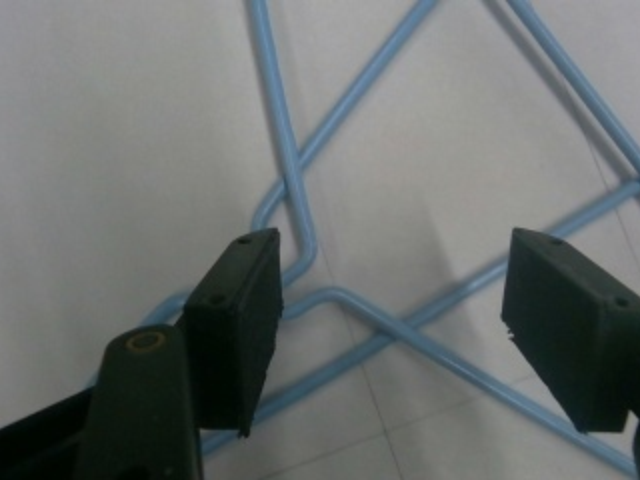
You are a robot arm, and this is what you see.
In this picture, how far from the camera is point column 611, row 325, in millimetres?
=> Looks like 64 mm.
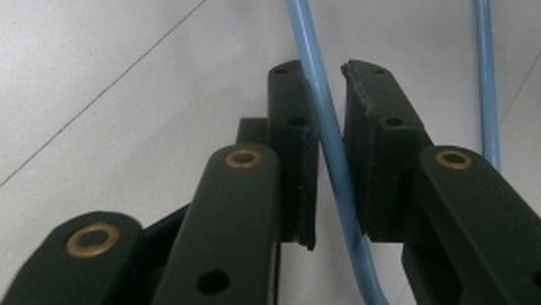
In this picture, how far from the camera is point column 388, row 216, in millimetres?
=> Looks like 87 mm.
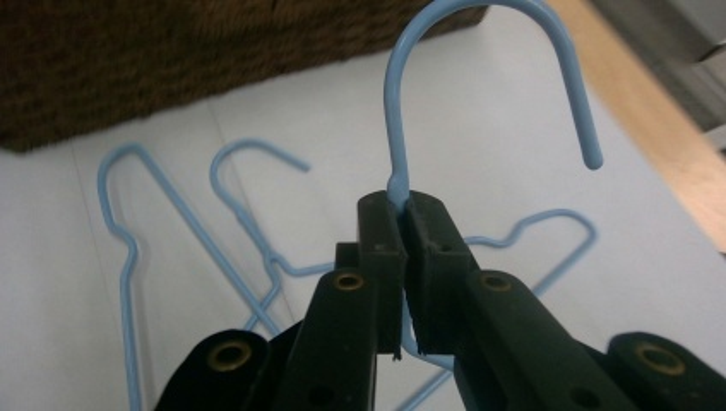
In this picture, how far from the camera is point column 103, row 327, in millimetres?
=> Looks like 207 mm.
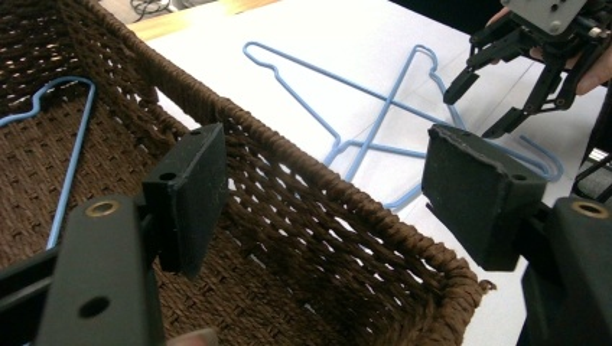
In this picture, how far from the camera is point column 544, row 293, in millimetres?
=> Looks like 69 mm.
